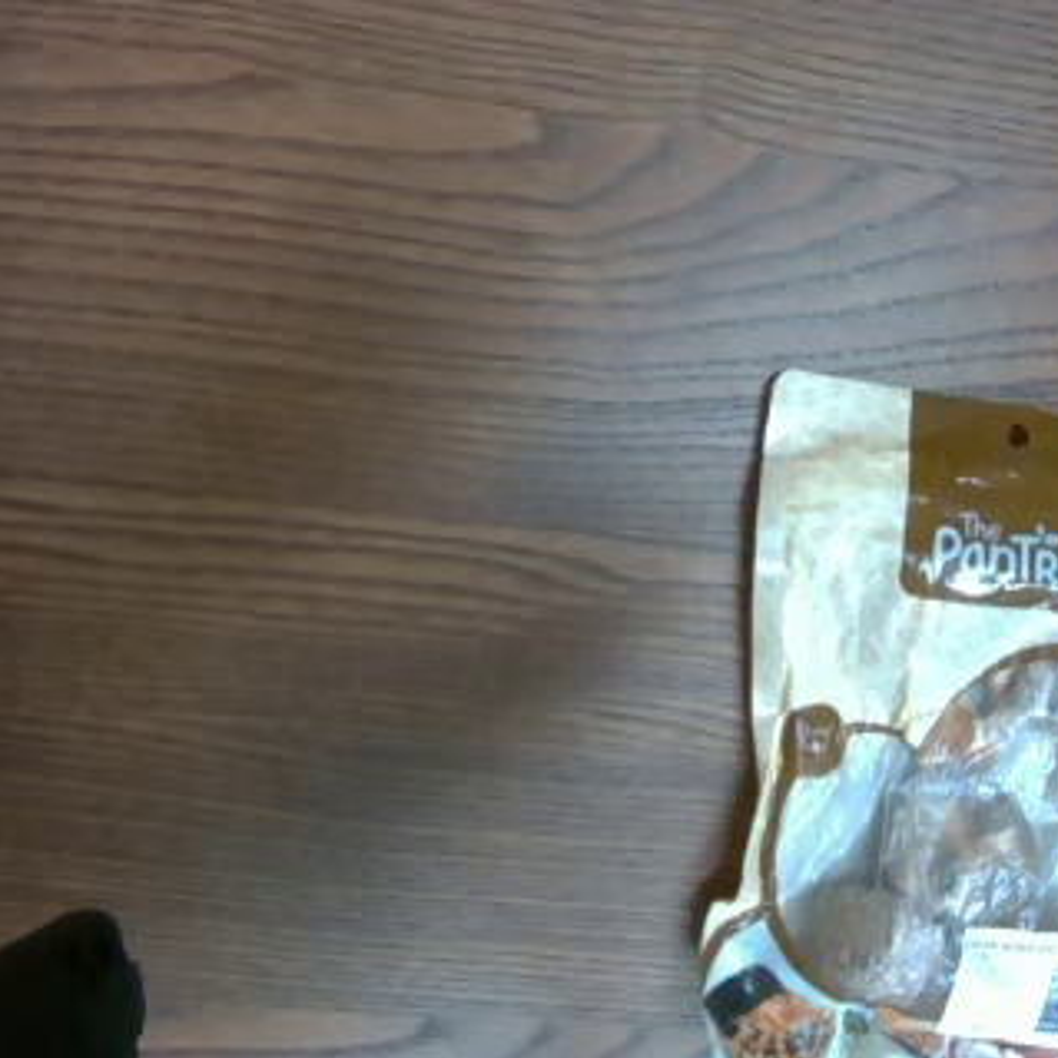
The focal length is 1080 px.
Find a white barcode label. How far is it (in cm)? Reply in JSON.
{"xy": [1023, 983], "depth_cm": 33.6}
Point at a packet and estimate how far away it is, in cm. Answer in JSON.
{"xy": [986, 535], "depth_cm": 32.0}
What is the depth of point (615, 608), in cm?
33.7
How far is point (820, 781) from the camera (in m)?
0.334
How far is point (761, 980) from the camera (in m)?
0.333
